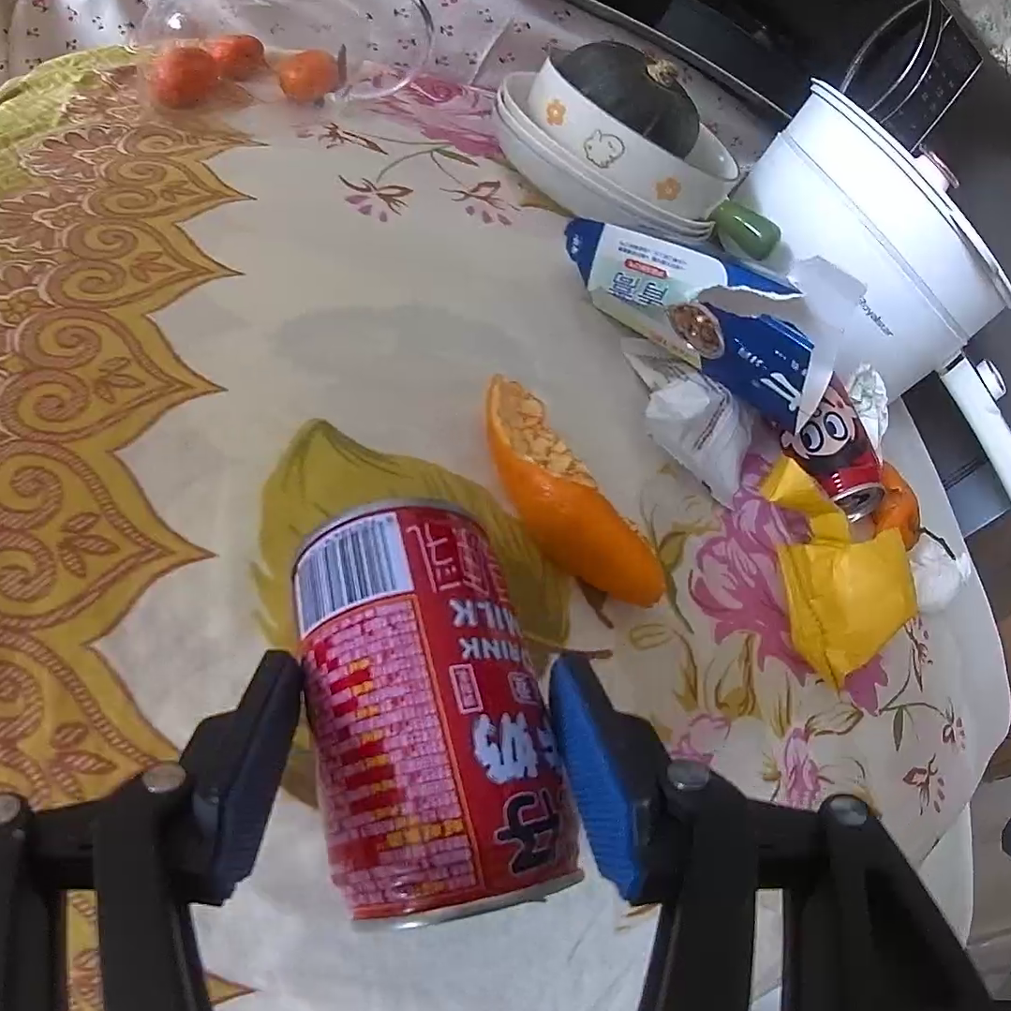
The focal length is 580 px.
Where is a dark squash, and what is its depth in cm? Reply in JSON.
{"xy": [632, 85], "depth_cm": 24.6}
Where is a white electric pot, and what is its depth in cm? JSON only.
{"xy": [846, 196], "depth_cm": 25.0}
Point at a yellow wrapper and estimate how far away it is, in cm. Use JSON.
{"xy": [851, 593], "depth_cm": 20.4}
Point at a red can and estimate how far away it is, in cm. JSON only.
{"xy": [445, 805], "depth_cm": 9.3}
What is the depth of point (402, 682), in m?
0.105
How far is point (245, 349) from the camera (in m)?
0.190
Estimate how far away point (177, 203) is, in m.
0.215
